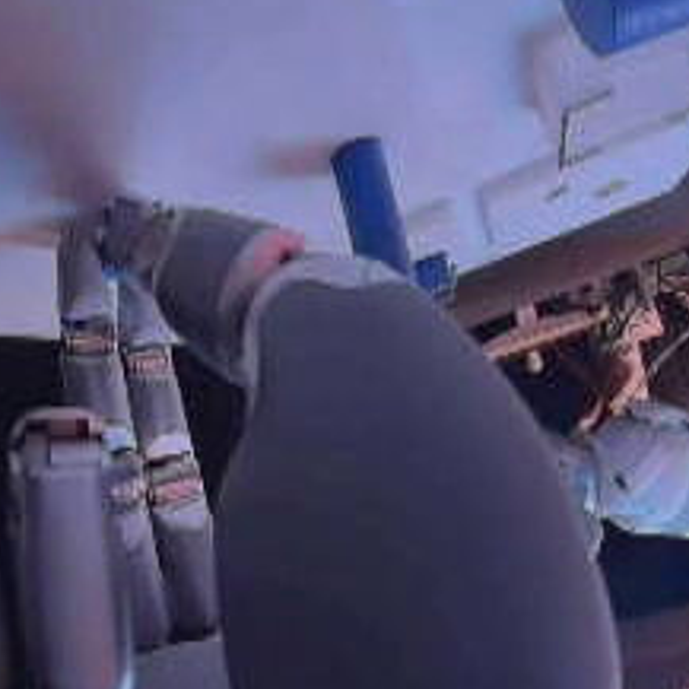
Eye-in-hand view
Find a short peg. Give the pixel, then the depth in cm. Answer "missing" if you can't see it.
369,207, 12.1 cm

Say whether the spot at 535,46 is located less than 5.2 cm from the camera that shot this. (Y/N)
N.

